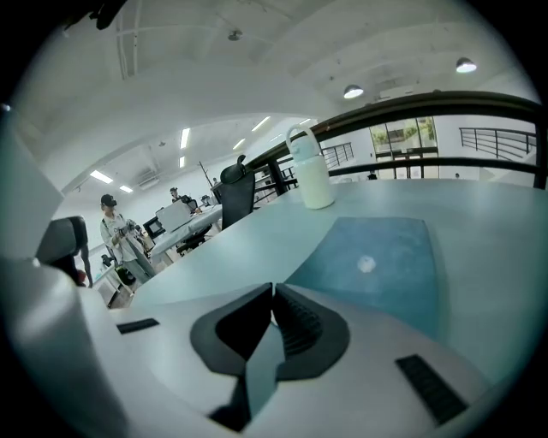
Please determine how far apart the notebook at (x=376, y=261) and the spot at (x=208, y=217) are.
Just about 123 cm.
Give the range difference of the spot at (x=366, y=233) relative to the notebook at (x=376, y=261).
Around 5 cm, I think.
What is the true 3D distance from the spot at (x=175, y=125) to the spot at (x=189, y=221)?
About 172 cm apart.
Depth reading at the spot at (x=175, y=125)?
About 150 cm from the camera.
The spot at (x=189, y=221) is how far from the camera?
That's 127 cm.
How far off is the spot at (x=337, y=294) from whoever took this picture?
Approximately 11 cm.
